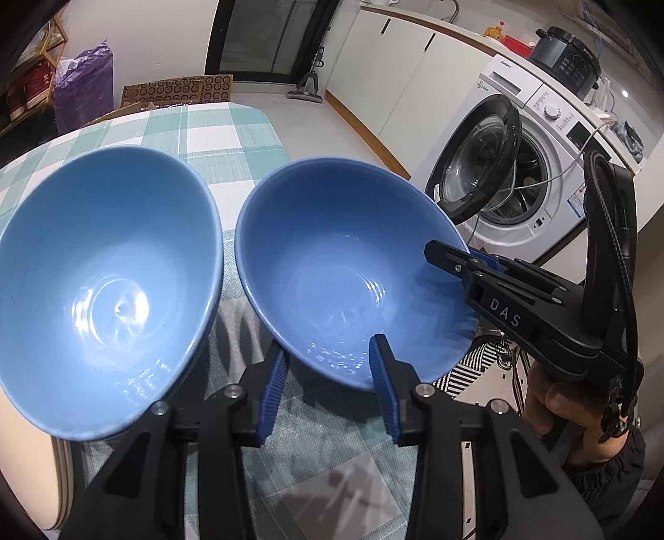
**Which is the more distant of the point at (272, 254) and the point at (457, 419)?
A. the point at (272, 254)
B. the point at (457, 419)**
A.

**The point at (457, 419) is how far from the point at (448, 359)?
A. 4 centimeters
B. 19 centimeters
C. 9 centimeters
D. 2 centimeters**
C.

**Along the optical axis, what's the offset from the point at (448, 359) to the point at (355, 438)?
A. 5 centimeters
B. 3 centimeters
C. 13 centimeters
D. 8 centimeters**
B.

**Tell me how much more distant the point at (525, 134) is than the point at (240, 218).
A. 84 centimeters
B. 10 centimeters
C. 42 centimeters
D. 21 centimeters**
C.

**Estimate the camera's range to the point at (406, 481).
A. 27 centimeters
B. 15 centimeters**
B.

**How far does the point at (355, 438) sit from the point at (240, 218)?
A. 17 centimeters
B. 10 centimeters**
A.

